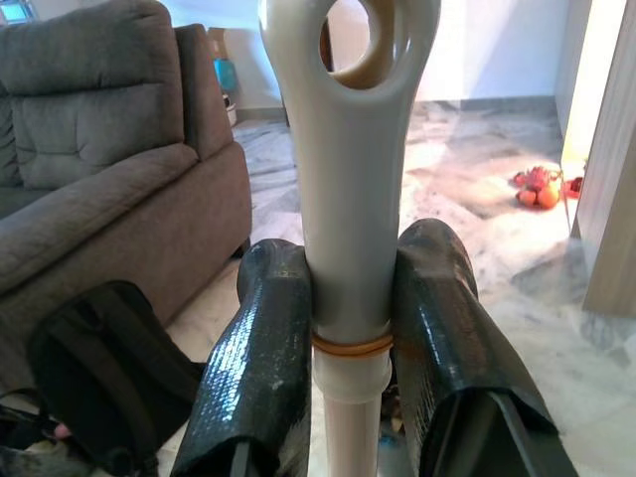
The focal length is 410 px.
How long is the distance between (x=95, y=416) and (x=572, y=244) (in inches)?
58.65

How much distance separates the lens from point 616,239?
98.5 centimetres

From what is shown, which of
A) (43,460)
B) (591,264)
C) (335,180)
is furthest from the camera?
(591,264)

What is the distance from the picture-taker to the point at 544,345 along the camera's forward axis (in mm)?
1047

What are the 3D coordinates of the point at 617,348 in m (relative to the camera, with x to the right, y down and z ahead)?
(0.738, 0.277, 1.007)

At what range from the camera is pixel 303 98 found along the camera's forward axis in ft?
0.22

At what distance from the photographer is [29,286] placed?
32.94 inches

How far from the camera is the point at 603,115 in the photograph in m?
1.15

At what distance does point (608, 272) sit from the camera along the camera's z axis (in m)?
1.04

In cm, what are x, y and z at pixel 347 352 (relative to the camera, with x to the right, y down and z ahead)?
(0.6, 2.7, 9.6)

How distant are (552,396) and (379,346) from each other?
1.03 meters

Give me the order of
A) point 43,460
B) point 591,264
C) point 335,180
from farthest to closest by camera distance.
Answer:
point 591,264, point 43,460, point 335,180

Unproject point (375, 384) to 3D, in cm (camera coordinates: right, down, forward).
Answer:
(1.4, 3.9, 10.7)

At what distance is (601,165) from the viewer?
1.08 m

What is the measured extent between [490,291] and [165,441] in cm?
99.7

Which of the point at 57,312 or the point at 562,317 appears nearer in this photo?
the point at 57,312

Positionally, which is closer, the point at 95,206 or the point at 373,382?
the point at 373,382

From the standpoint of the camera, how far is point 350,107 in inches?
2.55

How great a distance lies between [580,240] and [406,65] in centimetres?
156.7

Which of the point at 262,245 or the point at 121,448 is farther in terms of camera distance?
the point at 121,448

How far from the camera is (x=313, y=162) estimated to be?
2.90 inches

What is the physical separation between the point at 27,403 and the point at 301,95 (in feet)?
3.78

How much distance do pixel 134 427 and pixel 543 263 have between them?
1.27m
